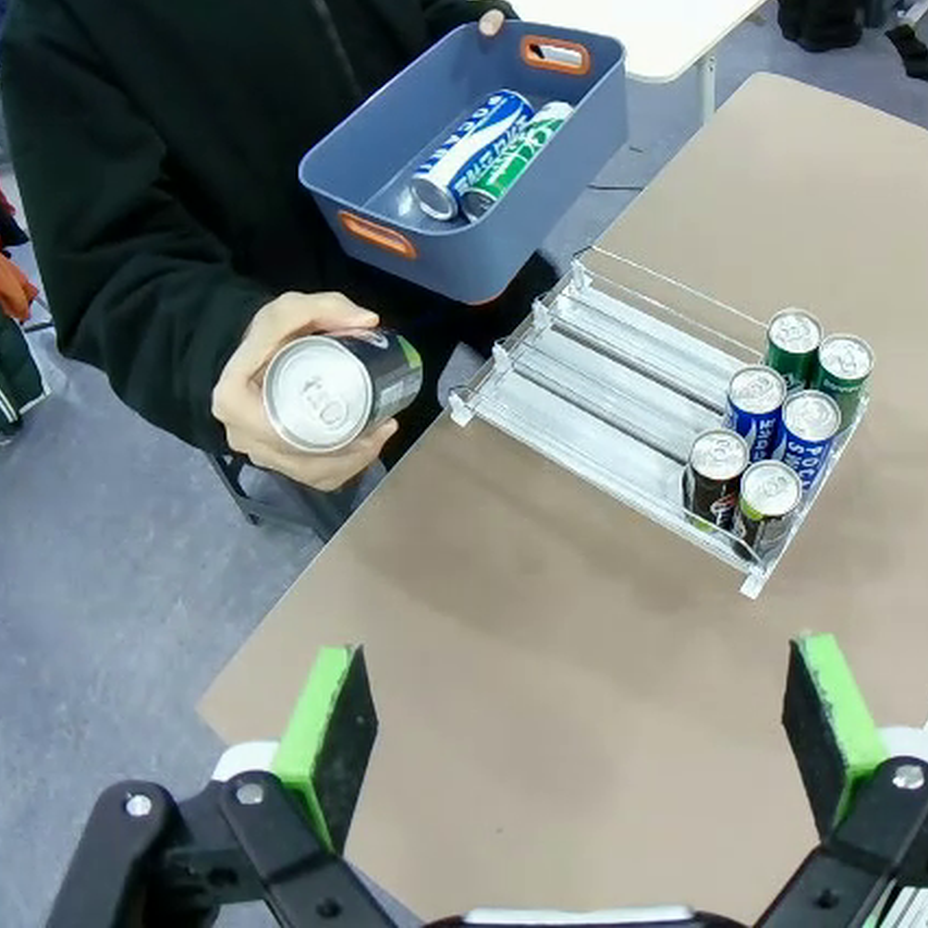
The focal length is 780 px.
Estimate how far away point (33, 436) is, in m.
2.016
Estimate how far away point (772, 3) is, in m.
2.875
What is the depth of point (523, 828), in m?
0.623
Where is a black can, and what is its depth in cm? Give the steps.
Position in the image: (719, 454)
Edge pixels: (685, 471), (739, 486)
Size in the image = √((739 - 685)² + (486 - 471)²) = 56 px
Real size ≈ 4.9 cm
Distance from the camera = focal length · real size / size in the image = 780 · 4.9 / 56 = 68.3 cm
